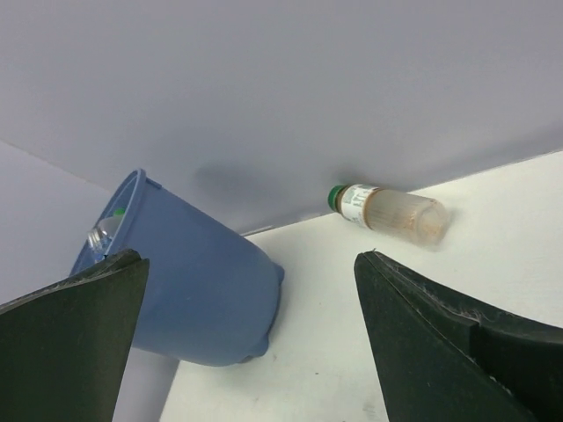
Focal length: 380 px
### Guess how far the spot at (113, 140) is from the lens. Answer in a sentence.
In this image, the depth of the spot at (113, 140) is roughly 605 mm.

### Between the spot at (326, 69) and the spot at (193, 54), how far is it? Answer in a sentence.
The distance from the spot at (193, 54) to the spot at (326, 69) is 143 mm.

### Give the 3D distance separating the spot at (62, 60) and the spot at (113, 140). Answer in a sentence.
In the real scene, the spot at (62, 60) and the spot at (113, 140) are separated by 164 mm, point to point.

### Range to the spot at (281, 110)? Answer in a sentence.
Relative to the camera, the spot at (281, 110) sits at a depth of 449 mm.

